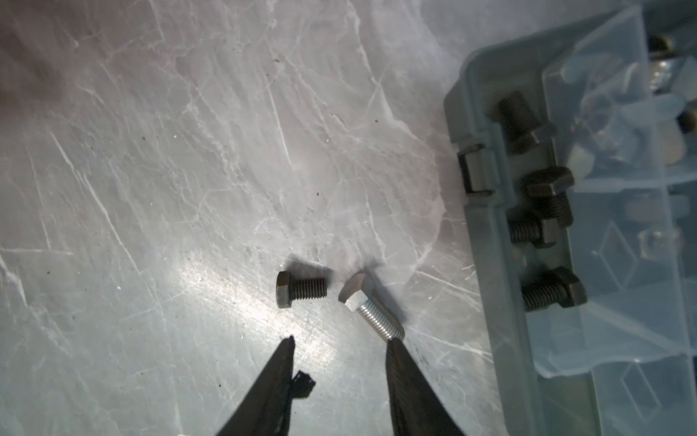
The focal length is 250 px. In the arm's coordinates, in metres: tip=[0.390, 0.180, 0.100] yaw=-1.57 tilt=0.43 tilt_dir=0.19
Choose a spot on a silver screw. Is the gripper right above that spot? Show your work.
Silver screw: pixel (371, 307)
Spot straight below the gripper: (347, 287)
Gap right in the picture ≈ 0.015 m
Gap up in the picture ≈ -0.013 m
Picture right, in the arm's axes = (cos(yaw), sin(yaw)) = (cos(-1.57), sin(-1.57)) = (0.001, -1.000)
Picture up, in the arm's axes = (-sin(yaw), cos(yaw)) = (1.000, 0.001)
Move = gap right * picture right + gap up * picture up = 0.015 * (0.001, -1.000) + (-0.013) * (1.000, 0.001) = (-0.013, -0.015) m
New position = tip + move = (0.390, 0.180) + (-0.013, -0.015) = (0.377, 0.165) m
Distance to move = sqrt((-0.013)^2 + (-0.015)^2) = 0.01985 m
Lined up (within 0.02 m)? 0.01985 < 0.02, so yes
